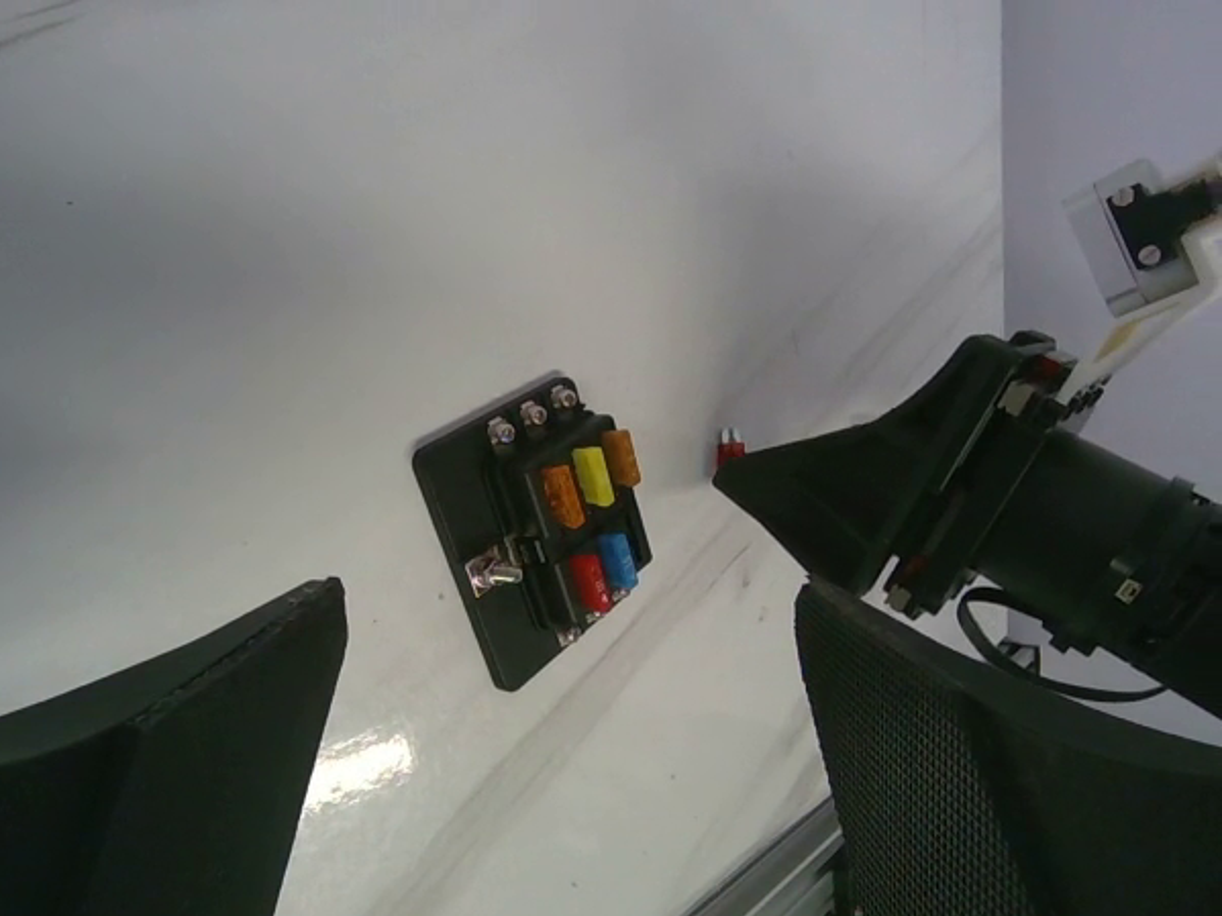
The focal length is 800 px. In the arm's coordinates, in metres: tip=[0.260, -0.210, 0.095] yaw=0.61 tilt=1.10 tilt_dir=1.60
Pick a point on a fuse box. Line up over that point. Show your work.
Fuse box: at (531, 484)
Where the gripper would land: (305, 554)
Offset right in the image: about 0.061 m
Offset up in the image: about 0.018 m
Image right, in the arm's axes = (cos(yaw), sin(yaw)) = (cos(0.61), sin(0.61)) = (0.820, 0.573)
Image up, in the arm's axes = (-sin(yaw), cos(yaw)) = (-0.573, 0.820)
Move = offset right * image right + offset up * image up = 0.061 * (0.820, 0.573) + 0.018 * (-0.573, 0.820) = (0.040, 0.050) m
Target = tip + move = (0.260, -0.210) + (0.040, 0.050) = (0.300, -0.160) m
Length of the move = sqrt(0.040^2 + 0.050^2) = 0.064 m
Lined up before the move (within 0.02 m)? 0.064 >= 0.02, so no
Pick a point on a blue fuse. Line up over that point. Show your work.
Blue fuse: at (617, 555)
Where the gripper would land: (305, 554)
Offset right in the image: about 0.091 m
Offset up in the image: about -0.005 m
Image right, in the arm's axes = (cos(yaw), sin(yaw)) = (cos(0.61), sin(0.61)) = (0.820, 0.573)
Image up, in the arm's axes = (-sin(yaw), cos(yaw)) = (-0.573, 0.820)
Move = offset right * image right + offset up * image up = 0.091 * (0.820, 0.573) + (-0.005) * (-0.573, 0.820) = (0.077, 0.048) m
Target = tip + move = (0.260, -0.210) + (0.077, 0.048) = (0.337, -0.162) m
Length of the move = sqrt(0.077^2 + 0.048^2) = 0.091 m
Lined up before the move (within 0.02 m)? 0.091 >= 0.02, so no
